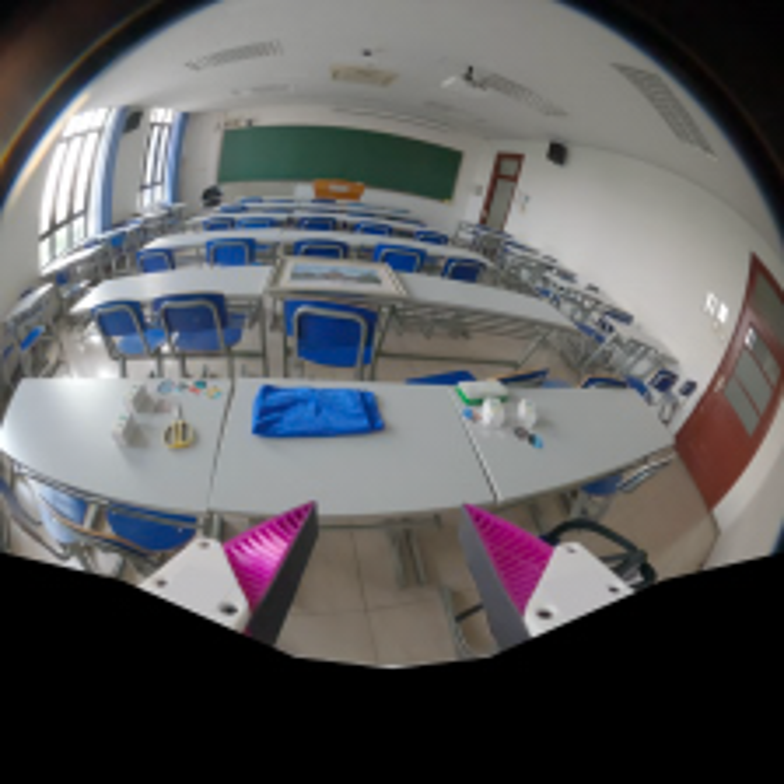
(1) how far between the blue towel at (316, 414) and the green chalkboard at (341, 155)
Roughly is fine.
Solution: ~694 cm
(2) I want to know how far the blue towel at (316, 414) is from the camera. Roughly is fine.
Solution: Roughly 70 cm from the viewpoint.
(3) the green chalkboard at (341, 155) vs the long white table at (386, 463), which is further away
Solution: The green chalkboard.
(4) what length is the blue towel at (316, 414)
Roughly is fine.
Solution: I'd put the blue towel at (316, 414) at 30 cm.
